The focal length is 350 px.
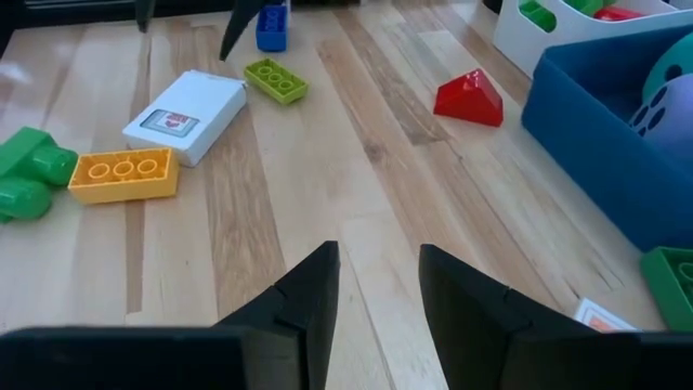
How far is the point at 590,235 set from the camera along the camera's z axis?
265mm

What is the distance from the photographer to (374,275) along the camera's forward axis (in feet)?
0.774

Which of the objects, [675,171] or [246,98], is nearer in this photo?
[675,171]

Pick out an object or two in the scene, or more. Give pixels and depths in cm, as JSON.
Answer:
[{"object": "red wedge", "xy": [469, 96], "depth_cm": 32.2}]

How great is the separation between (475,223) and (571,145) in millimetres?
111

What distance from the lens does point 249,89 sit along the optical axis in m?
0.352

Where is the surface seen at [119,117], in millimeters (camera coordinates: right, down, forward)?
(-206, -72, 318)

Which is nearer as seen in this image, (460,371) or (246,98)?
(460,371)

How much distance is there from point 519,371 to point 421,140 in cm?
27.9

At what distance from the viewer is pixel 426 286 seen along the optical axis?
97mm

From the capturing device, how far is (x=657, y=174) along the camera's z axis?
227 mm

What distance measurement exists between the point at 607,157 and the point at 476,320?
260 mm

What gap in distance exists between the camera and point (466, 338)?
7.3cm

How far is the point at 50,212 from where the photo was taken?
0.252 meters

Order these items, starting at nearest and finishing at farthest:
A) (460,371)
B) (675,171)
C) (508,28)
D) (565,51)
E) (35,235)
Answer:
(460,371) → (675,171) → (35,235) → (565,51) → (508,28)

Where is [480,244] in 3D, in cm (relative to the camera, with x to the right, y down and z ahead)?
(9.7, 3.5, 25.5)

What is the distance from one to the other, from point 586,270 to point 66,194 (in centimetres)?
38.4

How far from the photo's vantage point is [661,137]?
247mm
